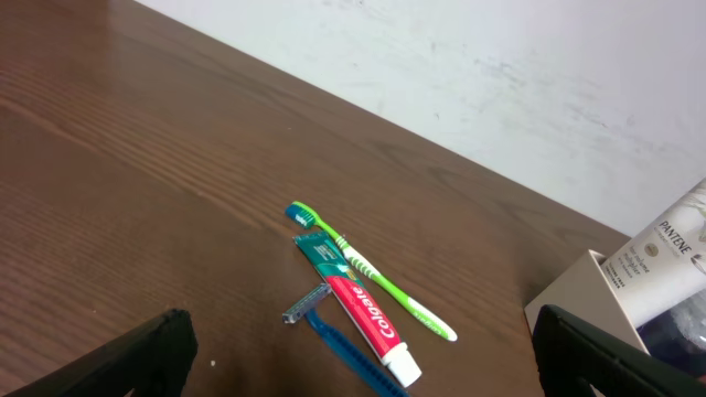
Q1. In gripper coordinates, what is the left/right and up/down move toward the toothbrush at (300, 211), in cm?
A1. left: 5.1 and down: 8.4

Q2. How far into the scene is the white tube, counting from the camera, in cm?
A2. 25.5

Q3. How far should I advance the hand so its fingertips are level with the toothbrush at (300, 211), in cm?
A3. 22.3

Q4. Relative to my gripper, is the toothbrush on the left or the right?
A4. left

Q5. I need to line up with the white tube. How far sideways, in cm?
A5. right: 21.7

